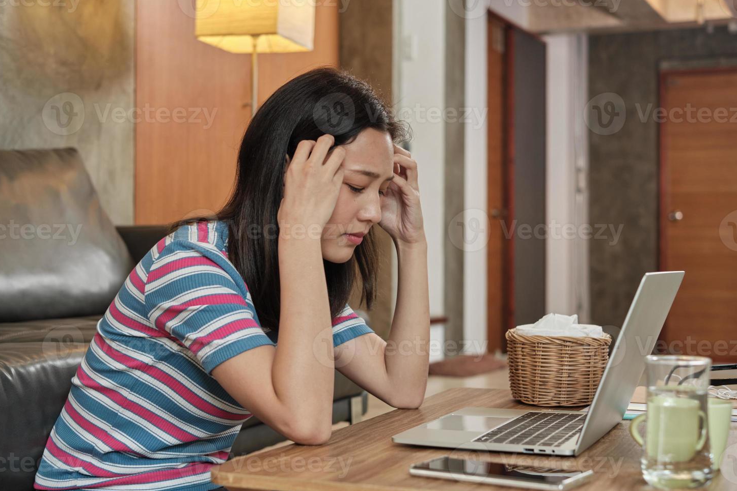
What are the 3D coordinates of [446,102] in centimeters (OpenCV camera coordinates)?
(47, -87, 503)

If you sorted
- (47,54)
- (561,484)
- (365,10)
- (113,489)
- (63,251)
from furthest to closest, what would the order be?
(365,10) > (47,54) > (63,251) > (113,489) > (561,484)

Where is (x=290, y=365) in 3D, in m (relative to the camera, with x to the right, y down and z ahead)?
(-0.09, 0.14, 0.98)

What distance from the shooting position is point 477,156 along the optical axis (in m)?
5.80

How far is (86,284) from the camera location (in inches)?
94.5

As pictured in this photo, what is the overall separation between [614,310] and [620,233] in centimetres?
69

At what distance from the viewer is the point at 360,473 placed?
2.66 feet

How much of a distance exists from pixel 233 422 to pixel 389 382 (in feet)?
0.86

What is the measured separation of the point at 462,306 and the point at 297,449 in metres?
4.53

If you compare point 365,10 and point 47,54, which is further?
point 365,10

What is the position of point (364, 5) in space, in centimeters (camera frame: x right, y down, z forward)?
(-2, -132, 458)

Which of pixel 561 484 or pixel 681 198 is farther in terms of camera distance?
pixel 681 198

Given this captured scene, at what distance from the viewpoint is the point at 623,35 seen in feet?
23.9

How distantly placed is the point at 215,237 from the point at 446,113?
4.05 metres

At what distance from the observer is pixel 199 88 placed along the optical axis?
12.1 ft

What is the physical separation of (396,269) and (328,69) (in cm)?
324

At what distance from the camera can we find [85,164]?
309cm

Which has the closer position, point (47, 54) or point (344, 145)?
point (344, 145)

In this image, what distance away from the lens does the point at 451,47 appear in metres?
5.11

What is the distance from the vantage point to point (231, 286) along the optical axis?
1.03m

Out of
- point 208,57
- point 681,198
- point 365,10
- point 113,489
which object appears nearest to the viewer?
point 113,489

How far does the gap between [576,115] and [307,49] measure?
13.6 feet

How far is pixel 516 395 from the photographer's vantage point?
4.10 feet
